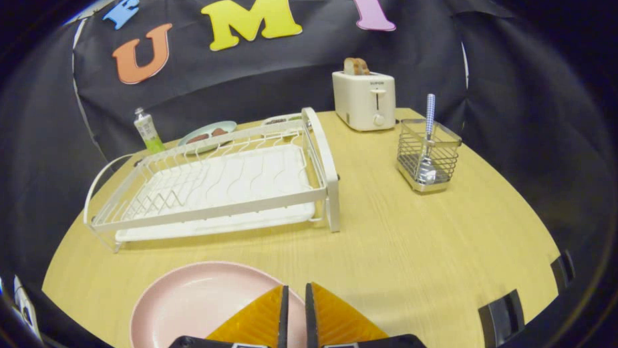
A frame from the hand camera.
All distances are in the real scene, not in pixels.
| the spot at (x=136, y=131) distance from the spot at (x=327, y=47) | 887 mm |
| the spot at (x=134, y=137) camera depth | 733 mm |
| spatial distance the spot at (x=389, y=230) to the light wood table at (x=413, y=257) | 54 mm |
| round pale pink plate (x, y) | (x=192, y=310) |
